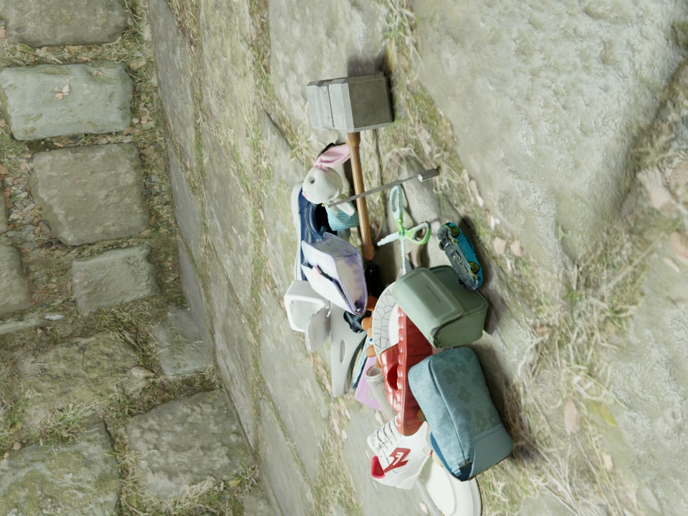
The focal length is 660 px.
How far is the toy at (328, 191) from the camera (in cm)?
126.1
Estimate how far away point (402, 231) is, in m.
1.08
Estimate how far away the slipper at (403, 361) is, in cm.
105.7
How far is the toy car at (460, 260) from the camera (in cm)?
95.4
